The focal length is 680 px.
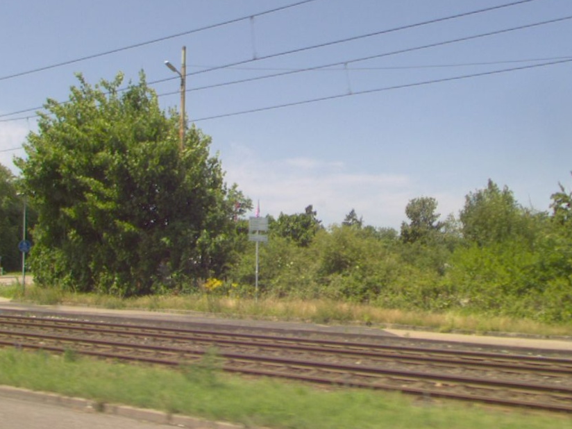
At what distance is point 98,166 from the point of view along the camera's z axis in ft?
101

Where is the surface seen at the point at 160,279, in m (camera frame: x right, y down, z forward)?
(-5.70, 2.82, 30.39)

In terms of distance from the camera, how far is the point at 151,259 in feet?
101

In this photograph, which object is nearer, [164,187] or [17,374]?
[17,374]

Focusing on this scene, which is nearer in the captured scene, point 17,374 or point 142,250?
point 17,374

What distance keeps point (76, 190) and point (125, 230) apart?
413cm

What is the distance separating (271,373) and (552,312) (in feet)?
43.9

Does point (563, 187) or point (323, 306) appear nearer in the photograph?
point (323, 306)

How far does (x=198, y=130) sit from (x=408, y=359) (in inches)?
883

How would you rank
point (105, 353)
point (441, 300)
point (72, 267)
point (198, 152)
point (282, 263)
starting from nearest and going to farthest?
point (105, 353), point (441, 300), point (282, 263), point (198, 152), point (72, 267)

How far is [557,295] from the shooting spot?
20.9 m

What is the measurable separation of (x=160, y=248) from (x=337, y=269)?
8631 mm

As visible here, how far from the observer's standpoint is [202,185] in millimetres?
30292

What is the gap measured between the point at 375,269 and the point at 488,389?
1508 centimetres

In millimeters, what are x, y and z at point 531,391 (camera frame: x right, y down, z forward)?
(3606, 2520, 10014)

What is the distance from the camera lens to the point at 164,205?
97.9ft

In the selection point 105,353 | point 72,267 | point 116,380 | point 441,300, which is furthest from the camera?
point 72,267

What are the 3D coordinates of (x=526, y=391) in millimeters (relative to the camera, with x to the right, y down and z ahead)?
(3541, 2520, 10028)

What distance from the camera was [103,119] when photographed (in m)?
30.1

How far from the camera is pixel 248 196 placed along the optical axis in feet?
102

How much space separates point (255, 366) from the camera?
1253 cm

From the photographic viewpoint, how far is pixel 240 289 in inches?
1089

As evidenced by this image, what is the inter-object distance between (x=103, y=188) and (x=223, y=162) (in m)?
5.94
